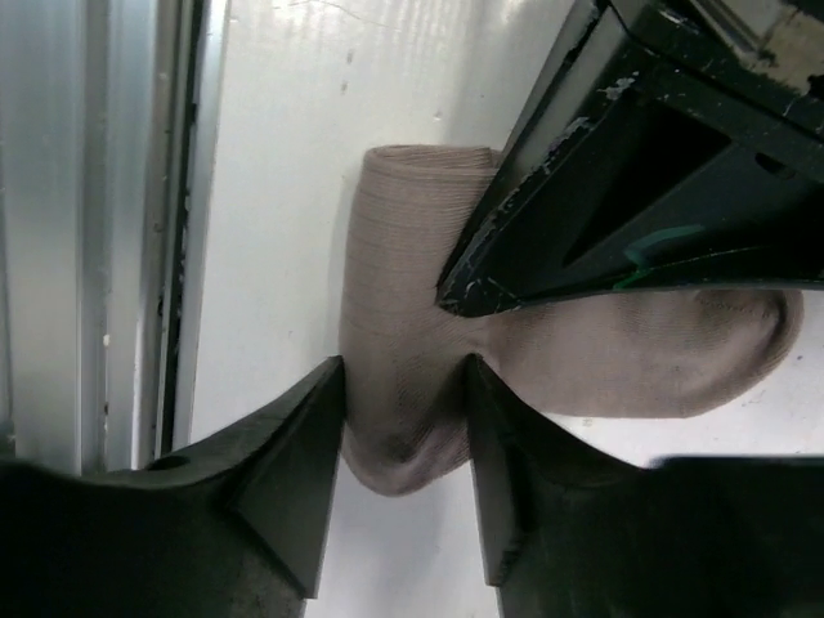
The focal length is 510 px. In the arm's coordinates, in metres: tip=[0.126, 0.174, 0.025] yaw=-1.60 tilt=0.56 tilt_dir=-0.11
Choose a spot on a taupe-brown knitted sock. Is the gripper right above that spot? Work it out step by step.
Taupe-brown knitted sock: at (659, 354)
Going straight down, the gripper lands at: (404, 369)
Offset right in the image ≈ 0.080 m
Offset up in the image ≈ 0.000 m
Image right, in the arm's axes = (cos(yaw), sin(yaw)) = (cos(-1.60), sin(-1.60)) = (-0.029, -1.000)
Image up, in the arm's axes = (-sin(yaw), cos(yaw)) = (1.000, -0.029)
Move = offset right × image right + offset up × image up = 0.080 × (-0.029, -1.000) + 0.000 × (1.000, -0.029) = (-0.002, -0.080) m
Goal = tip + move = (0.126, 0.174) + (-0.002, -0.080) = (0.124, 0.094) m
Distance to move = √((-0.002)² + (-0.080)²) = 0.080 m
Lined up (within 0.02 m)? 0.080 ≥ 0.02, so no
